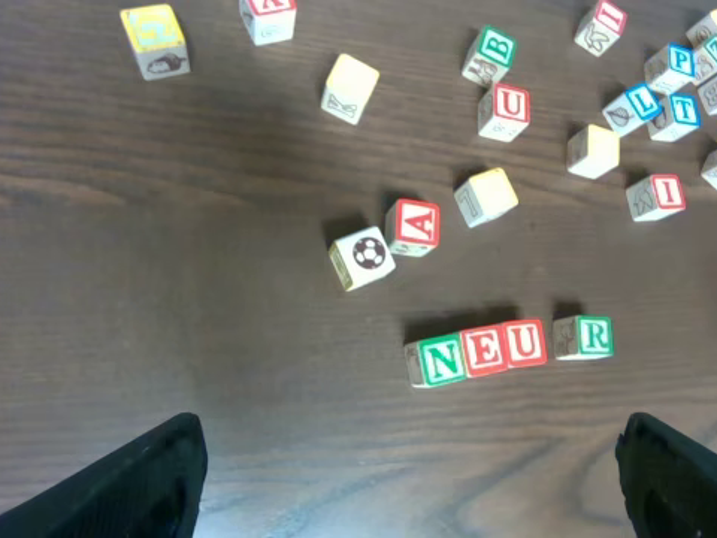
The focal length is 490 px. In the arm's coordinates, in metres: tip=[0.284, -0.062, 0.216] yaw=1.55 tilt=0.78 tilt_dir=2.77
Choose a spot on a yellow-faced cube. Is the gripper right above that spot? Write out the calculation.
Yellow-faced cube: pixel (595, 142)
Where the gripper would land: (290, 415)
Offset right in the image ≈ 0.220 m
Offset up in the image ≈ 0.209 m
Image right, in the arm's axes = (cos(yaw), sin(yaw)) = (cos(1.55), sin(1.55)) = (0.021, 1.000)
Image up, in the arm's axes = (-sin(yaw), cos(yaw)) = (-1.000, 0.021)
Move = offset right × image right + offset up × image up = 0.220 × (0.021, 1.000) + 0.209 × (-1.000, 0.021) = (-0.204, 0.224) m
Goal = tip + move = (0.284, -0.062) + (-0.204, 0.224) = (0.080, 0.162) m
Distance to move = √((-0.204)² + 0.224²) = 0.303 m
Lined up (within 0.02 m)? 0.303 ≥ 0.02, so no
